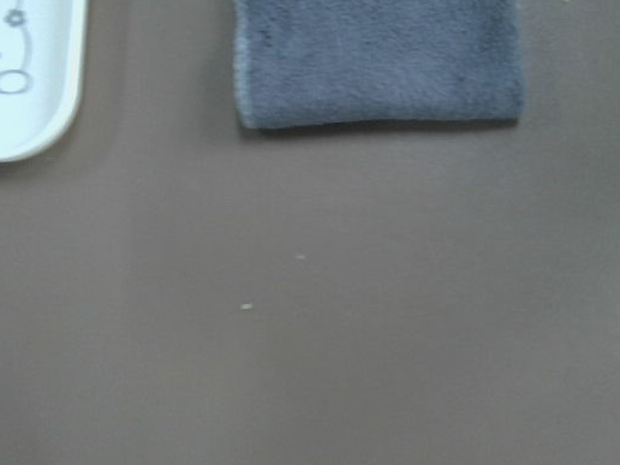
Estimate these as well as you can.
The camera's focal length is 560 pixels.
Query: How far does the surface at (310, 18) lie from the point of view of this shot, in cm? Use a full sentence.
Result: The surface at (310, 18) lies at roughly 24.3 cm from the camera.
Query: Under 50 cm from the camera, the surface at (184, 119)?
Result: yes
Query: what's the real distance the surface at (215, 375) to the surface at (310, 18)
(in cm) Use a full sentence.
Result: Measured point to point, the surface at (215, 375) and the surface at (310, 18) are 16.0 cm apart.
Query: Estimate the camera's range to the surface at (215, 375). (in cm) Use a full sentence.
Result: The camera's distance to the surface at (215, 375) comes out to 23.8 cm.
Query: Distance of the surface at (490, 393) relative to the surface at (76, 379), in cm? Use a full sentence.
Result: The 3D distance between the surface at (76, 379) and the surface at (490, 393) comes to 17.5 cm.
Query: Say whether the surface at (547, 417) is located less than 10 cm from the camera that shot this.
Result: no
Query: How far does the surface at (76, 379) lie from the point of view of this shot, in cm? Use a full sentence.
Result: The surface at (76, 379) has a depth from the camera of 24.6 cm.
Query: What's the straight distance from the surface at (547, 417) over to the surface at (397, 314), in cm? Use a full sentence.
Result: The vector from the surface at (547, 417) to the surface at (397, 314) has a length of 7.0 cm.
